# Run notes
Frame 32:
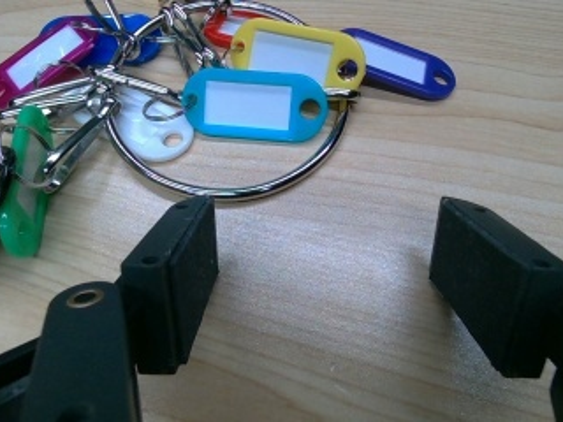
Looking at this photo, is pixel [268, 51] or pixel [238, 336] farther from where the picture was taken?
Pixel [268, 51] is further.
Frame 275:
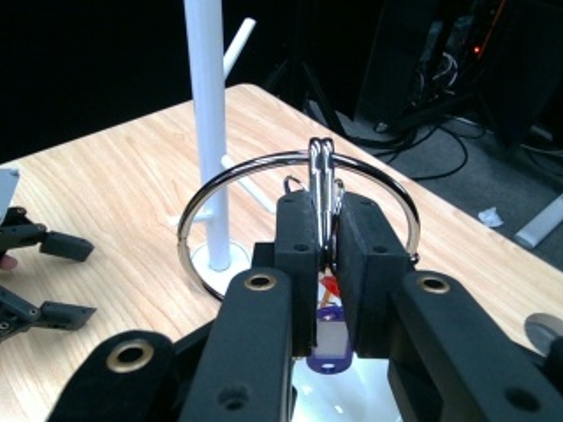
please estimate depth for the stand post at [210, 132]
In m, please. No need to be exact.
Somewhere near 0.25 m.
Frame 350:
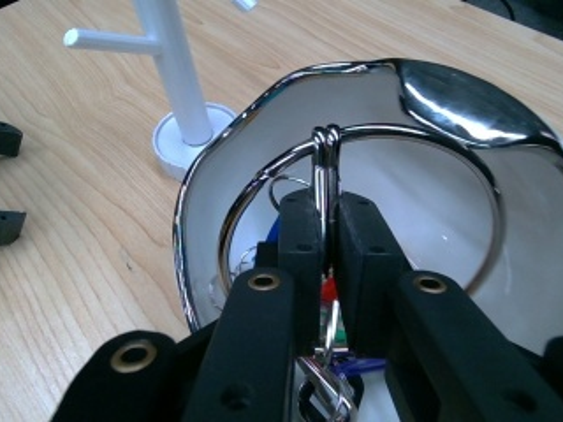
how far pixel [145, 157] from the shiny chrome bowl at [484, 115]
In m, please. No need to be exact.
It's about 0.22 m.
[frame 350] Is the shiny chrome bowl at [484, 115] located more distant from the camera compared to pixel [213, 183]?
no
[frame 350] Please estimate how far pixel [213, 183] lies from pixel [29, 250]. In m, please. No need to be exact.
approx 0.15 m
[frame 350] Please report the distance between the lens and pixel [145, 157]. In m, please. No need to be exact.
Looks like 0.26 m.
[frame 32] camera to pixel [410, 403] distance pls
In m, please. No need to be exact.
Estimated at 0.09 m.
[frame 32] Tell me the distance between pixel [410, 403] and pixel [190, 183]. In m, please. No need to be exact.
Roughly 0.09 m in a straight line.
